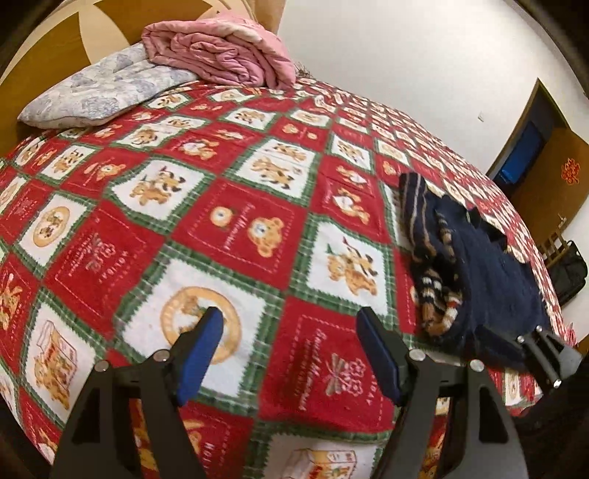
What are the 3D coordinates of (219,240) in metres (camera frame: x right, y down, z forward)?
(-0.053, -0.008, 0.168)

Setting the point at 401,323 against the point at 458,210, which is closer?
the point at 401,323

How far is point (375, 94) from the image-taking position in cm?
142.7

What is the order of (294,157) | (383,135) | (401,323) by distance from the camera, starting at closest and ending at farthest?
1. (401,323)
2. (294,157)
3. (383,135)

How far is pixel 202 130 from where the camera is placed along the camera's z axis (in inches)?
11.40

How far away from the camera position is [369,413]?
11.5 cm

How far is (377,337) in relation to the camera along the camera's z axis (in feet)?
0.279

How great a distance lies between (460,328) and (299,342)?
0.469ft

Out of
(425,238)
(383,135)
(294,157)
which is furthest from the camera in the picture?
(383,135)

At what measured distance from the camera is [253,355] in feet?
0.410

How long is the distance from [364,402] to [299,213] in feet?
0.558

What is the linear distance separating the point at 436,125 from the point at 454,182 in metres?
1.569

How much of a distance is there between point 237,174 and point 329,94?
691 mm

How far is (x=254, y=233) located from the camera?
0.182 meters

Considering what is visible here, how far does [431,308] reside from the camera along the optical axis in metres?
0.169

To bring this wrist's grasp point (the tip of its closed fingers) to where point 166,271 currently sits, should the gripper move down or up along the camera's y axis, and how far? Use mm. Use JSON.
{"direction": "up", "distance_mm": 21}

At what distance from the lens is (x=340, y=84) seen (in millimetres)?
1413

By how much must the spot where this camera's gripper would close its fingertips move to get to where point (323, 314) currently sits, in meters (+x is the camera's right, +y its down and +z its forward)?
(0.025, 0.010, 0.025)

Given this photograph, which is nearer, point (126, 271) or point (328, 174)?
point (126, 271)

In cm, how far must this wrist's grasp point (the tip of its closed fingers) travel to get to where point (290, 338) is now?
2.3

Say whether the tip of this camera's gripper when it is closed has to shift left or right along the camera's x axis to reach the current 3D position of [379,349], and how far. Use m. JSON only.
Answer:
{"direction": "right", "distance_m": 0.038}

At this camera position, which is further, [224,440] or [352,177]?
[352,177]

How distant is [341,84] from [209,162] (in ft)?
5.865

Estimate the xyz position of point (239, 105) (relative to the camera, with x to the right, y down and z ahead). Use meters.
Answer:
(-0.098, -0.299, 0.383)

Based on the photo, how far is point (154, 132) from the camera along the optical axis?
0.252 meters

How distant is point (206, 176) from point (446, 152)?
117.8 cm

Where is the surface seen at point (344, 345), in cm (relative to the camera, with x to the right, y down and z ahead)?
(3.9, 6.5, 14.4)
